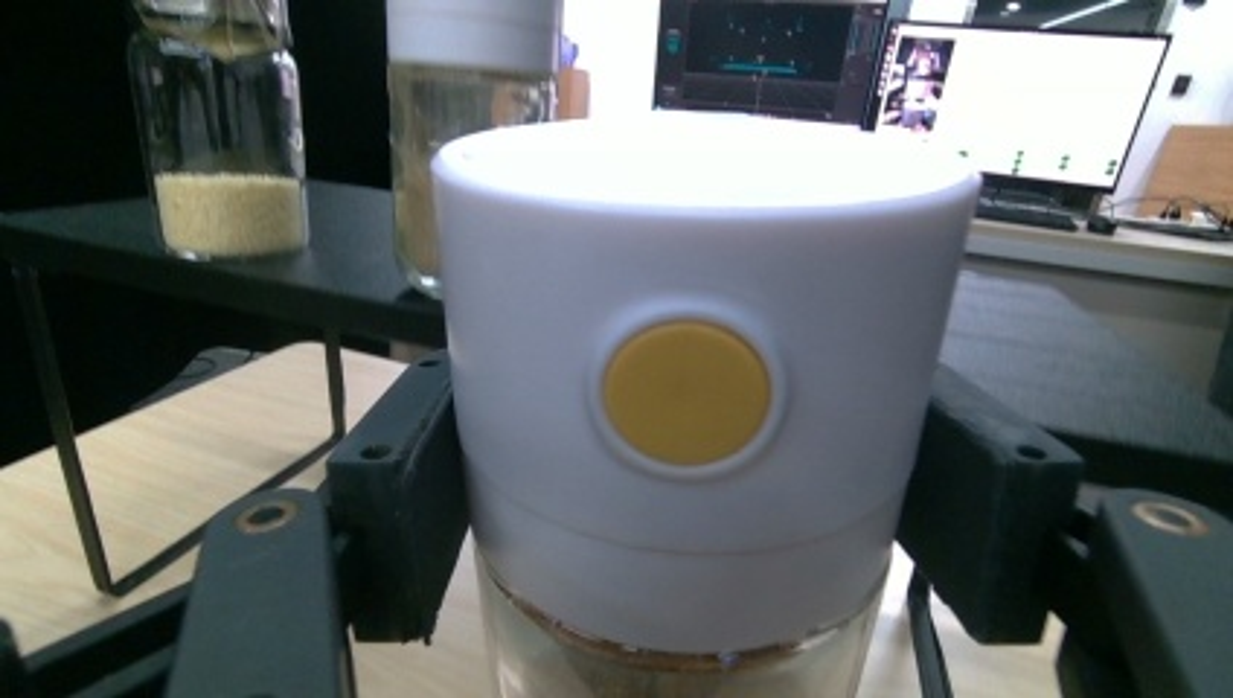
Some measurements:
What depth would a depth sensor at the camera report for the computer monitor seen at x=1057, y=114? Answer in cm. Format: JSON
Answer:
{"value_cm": 149.3}
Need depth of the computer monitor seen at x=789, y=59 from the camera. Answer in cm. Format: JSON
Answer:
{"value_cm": 170.5}
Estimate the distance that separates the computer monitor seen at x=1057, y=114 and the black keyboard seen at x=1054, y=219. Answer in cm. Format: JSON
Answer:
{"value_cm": 27.7}
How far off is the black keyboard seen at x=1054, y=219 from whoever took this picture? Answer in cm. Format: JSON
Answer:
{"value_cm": 142.7}
